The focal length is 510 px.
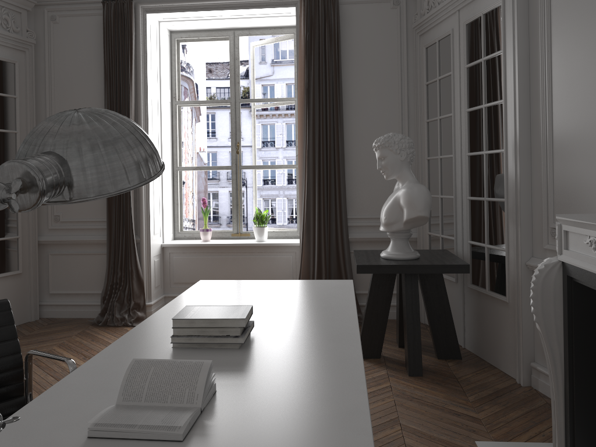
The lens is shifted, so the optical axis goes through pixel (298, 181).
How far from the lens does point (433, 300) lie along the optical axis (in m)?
3.77

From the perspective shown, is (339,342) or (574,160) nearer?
(339,342)

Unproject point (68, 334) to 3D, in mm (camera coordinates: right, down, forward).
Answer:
(-2038, 1355, 4566)

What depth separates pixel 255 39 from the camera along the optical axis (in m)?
8.57

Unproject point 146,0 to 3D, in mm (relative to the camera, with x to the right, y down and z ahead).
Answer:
(-1484, -1770, 5035)

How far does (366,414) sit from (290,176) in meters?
7.31

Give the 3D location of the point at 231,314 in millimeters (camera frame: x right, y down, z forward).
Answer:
(-238, 473, 1839)

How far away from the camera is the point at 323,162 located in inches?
188

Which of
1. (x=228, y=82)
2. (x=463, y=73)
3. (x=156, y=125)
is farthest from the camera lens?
(x=228, y=82)

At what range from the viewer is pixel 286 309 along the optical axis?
2.31 m

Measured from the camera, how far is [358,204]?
16.1ft

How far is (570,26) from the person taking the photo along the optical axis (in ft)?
9.52

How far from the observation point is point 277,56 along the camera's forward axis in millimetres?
8556

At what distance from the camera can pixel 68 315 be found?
16.8ft

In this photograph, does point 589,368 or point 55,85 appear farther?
point 55,85

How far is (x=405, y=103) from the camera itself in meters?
4.87

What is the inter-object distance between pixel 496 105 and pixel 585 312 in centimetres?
168

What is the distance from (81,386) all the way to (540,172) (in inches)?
110

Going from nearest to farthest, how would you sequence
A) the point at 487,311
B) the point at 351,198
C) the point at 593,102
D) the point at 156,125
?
the point at 593,102 < the point at 487,311 < the point at 351,198 < the point at 156,125

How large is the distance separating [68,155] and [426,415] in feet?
9.07

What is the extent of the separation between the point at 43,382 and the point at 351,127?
3.26 meters

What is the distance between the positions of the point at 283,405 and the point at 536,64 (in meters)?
2.74

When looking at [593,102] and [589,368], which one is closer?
[589,368]
